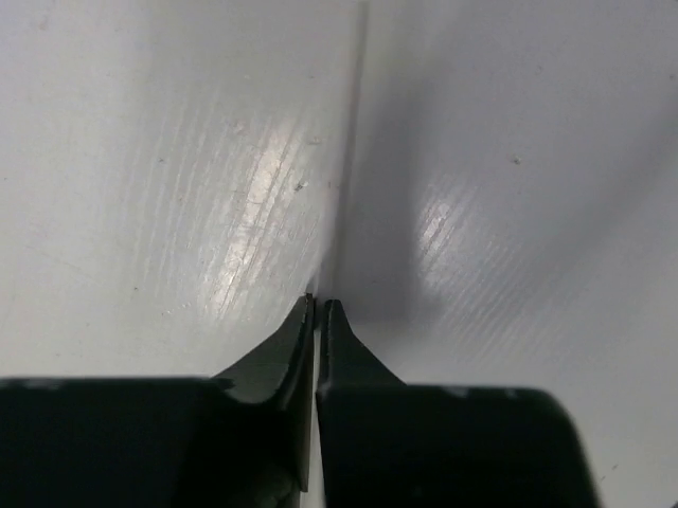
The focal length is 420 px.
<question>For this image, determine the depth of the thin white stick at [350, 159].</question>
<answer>Its depth is about 0.128 m.</answer>
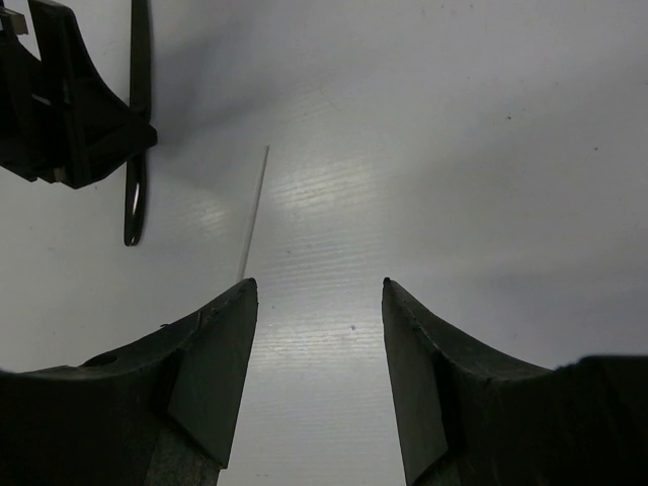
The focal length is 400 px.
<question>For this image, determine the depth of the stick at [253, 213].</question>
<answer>Its depth is about 0.286 m.</answer>
